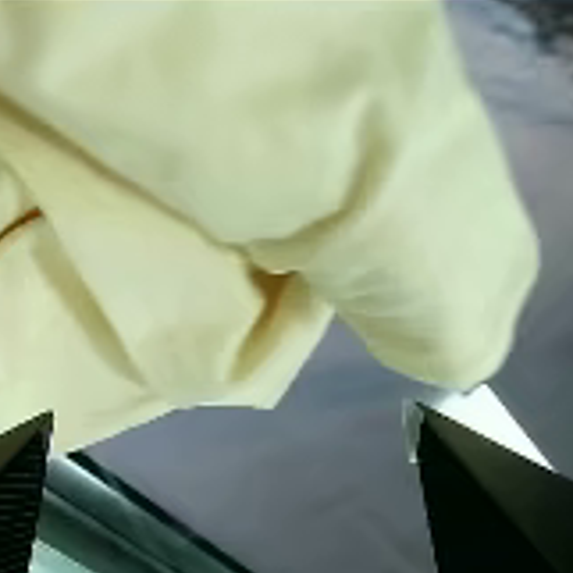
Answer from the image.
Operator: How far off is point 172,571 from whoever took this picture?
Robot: 36.2 centimetres
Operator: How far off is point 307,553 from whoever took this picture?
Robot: 39.8 centimetres
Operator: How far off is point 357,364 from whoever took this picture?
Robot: 37.5 centimetres
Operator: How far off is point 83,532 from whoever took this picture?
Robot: 33.3 centimetres
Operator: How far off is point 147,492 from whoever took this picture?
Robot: 34.3 centimetres
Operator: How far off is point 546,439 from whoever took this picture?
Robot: 46.0 centimetres
